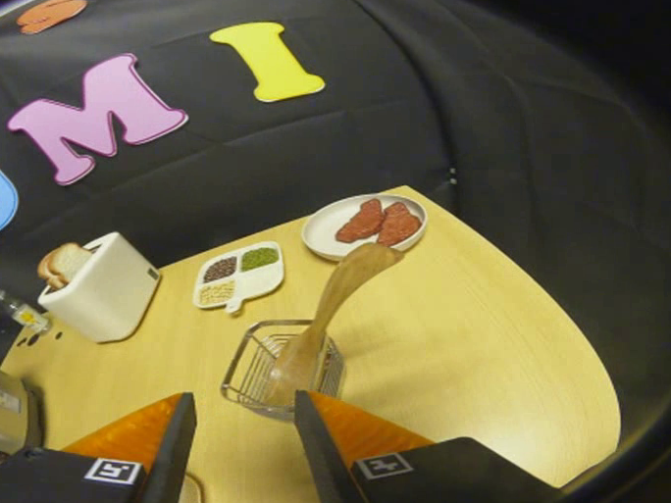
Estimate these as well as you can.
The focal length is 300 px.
Question: Compare the depth of the surface at x=132, y=461 and the surface at x=283, y=159; which is closer to the camera?
Answer: The surface at x=132, y=461.

Question: Which of the two, the surface at x=81, y=325 or the surface at x=198, y=210, is further from the camera?
Answer: The surface at x=198, y=210.

Question: How much more distant from the viewpoint is the surface at x=86, y=243 than the surface at x=146, y=389?
Answer: About 26.8cm.

Question: Depth to the surface at x=433, y=372, please.
Answer: About 25.9cm.

Question: What's the straight distance from the surface at x=81, y=325 over to the surface at x=132, y=461?
Answer: About 44.4cm.

